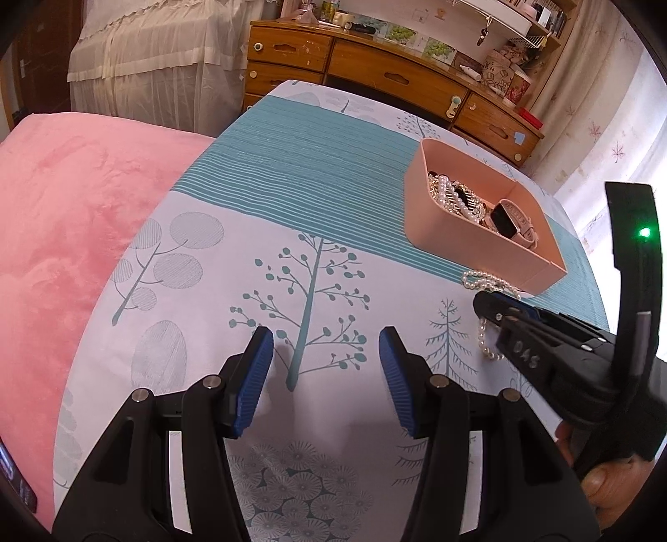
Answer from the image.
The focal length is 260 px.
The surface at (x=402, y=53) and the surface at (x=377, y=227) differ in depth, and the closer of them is the surface at (x=377, y=227).
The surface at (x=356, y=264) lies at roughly 7.1 in from the camera.
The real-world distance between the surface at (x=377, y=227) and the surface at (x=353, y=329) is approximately 3.6 in.
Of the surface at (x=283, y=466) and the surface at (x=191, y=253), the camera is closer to the surface at (x=283, y=466).
